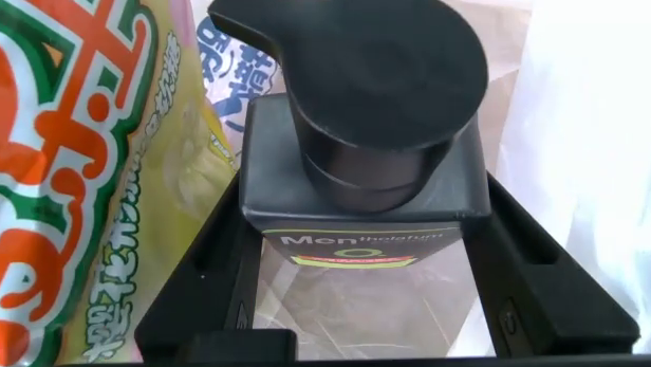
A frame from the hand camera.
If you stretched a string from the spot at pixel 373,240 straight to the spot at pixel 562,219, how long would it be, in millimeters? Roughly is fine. 181 millimeters.
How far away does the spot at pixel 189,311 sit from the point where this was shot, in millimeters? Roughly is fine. 73 millimeters.
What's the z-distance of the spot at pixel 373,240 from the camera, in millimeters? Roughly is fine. 102 millimeters.
